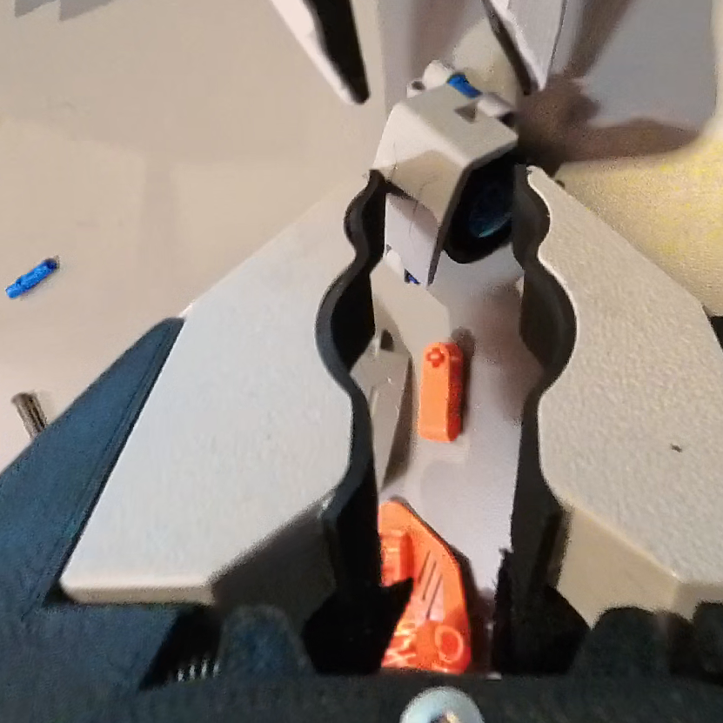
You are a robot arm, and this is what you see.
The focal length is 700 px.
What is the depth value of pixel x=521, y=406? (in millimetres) ~164 millimeters
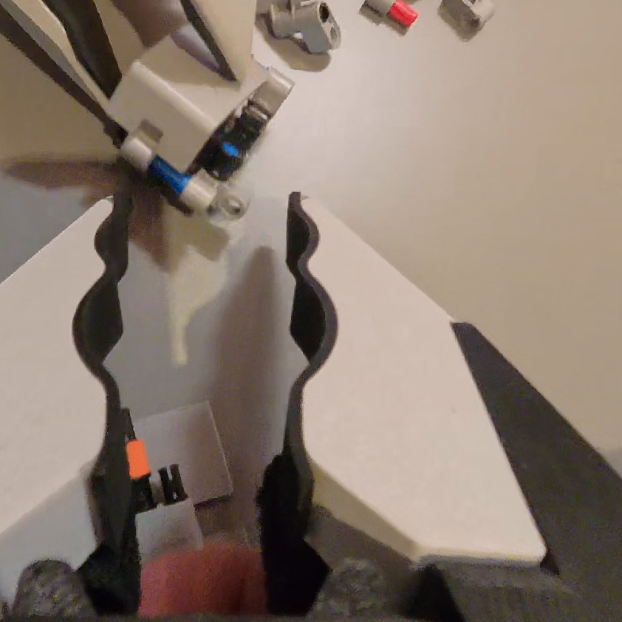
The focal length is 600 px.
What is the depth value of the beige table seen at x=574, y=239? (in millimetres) ~193 millimeters
